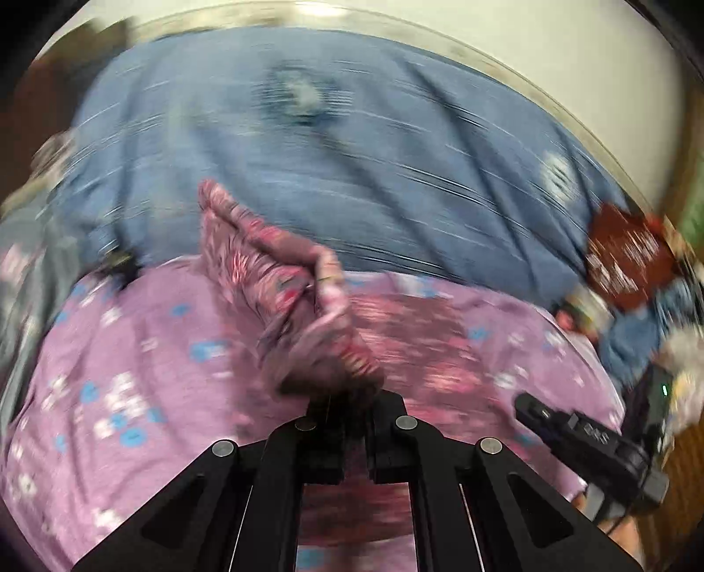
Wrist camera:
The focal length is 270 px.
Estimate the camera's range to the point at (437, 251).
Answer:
380 mm
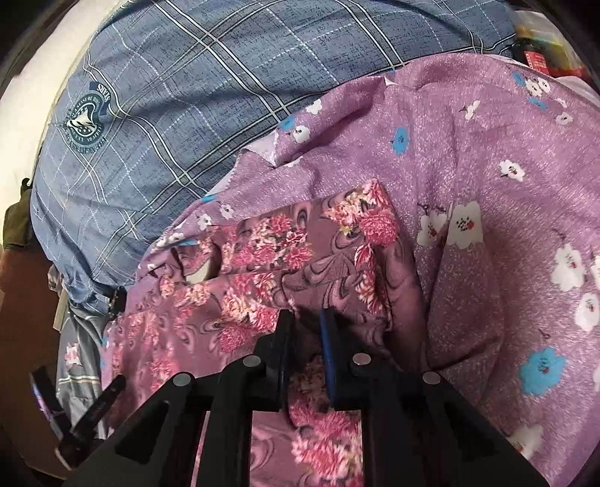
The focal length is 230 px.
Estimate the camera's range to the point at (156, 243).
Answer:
279 mm
